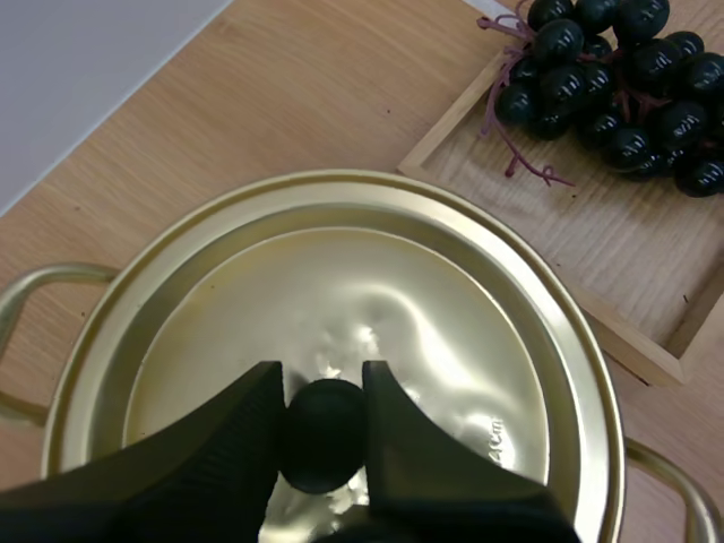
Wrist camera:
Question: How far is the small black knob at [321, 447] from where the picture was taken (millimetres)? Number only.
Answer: 114

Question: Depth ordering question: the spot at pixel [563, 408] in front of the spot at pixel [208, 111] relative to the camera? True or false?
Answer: True.

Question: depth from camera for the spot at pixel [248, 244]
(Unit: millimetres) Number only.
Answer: 149

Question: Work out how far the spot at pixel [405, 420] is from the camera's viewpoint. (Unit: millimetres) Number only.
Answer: 86

